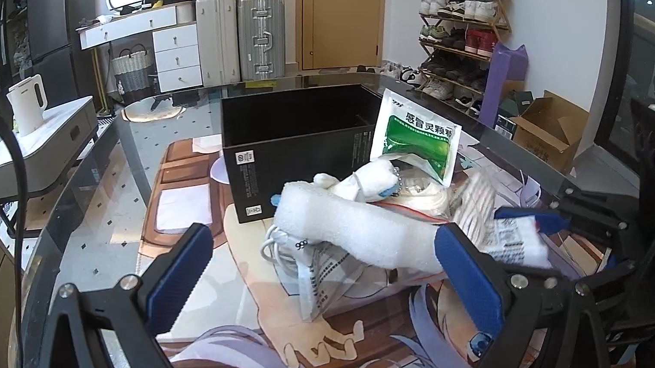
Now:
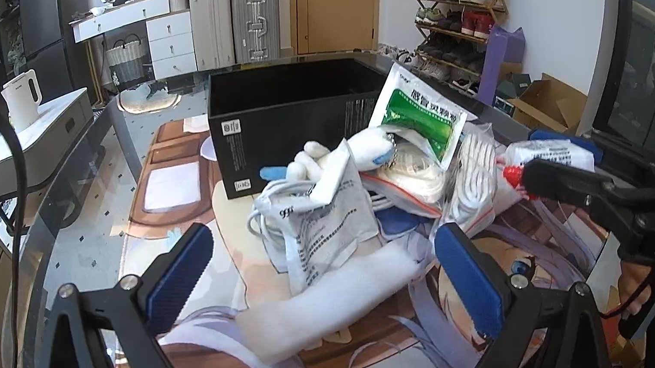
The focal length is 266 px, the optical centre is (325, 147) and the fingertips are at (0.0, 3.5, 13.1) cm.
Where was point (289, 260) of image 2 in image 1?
[301, 286]
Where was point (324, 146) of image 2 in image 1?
[333, 177]
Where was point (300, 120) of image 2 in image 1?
[310, 150]
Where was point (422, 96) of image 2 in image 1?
[416, 117]
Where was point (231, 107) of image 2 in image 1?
[244, 135]
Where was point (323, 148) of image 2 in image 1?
[332, 179]
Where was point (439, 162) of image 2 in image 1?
[440, 180]
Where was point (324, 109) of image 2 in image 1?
[333, 140]
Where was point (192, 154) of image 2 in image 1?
[203, 176]
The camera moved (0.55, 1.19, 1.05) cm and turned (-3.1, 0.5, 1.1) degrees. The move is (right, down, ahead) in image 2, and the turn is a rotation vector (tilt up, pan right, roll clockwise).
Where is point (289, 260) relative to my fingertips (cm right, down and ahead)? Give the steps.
Same point in image 1: (301, 286)
Lens distortion: large, but it mostly cancels out here
Without the rotation = (301, 286) rotated by (3.1, -0.5, -1.1) degrees = (302, 269)
Parallax in x = 302 - 289 = 13 px
Pixels from centre = 302 - 325 = -23 px
Depth = (focal length · move right - pixels from centre · move ahead) / parallax = (266 · 0.55 - (-23) · 1.05) / 13 = (146.3 - (-24.15)) / 13 = 170.45 / 13 = 13.1 cm
Right of the camera ≈ -1.9 cm
Down from the camera ≈ 6.0 cm
From the fingertips = (right, down, depth) - fingertips = (-1.9, 6.0, 13.1) - (0.0, 3.5, 13.1) = (-1.9, 2.5, 0.0) cm
Between the fingers? no
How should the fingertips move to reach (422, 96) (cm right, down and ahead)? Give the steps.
Same point in image 1: (416, 117)
Lens distortion: too large to triangulate
Estimated depth ≈ 21.6 cm
Right of the camera ≈ 8.4 cm
Down from the camera ≈ -4.5 cm
From the fingertips = (right, down, depth) - fingertips = (8.4, -4.5, 21.6) - (0.0, 3.5, 13.1) = (8.4, -8.0, 8.5) cm
Between the fingers? no
